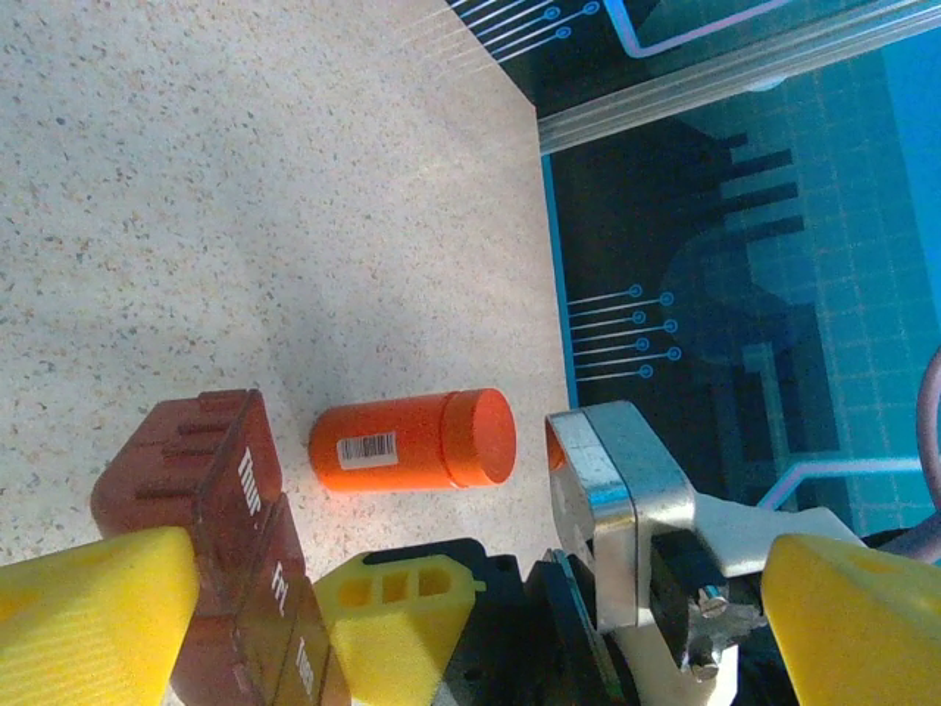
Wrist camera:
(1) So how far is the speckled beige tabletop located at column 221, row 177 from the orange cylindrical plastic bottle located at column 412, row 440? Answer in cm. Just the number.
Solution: 17.3
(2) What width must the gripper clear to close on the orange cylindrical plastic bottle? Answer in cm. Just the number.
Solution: 4.9
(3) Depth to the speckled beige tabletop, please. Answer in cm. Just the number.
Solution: 30.4
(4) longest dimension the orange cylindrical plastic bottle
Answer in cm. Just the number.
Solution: 11.8
